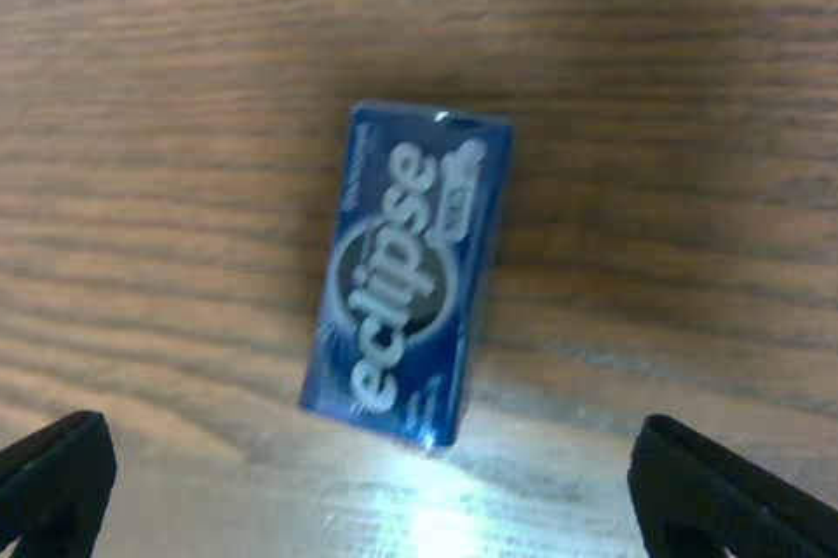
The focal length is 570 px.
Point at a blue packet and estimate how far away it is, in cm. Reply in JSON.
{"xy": [425, 171], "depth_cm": 12.9}
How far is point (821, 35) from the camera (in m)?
0.129
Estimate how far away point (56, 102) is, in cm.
18.4
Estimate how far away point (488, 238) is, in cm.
13.3
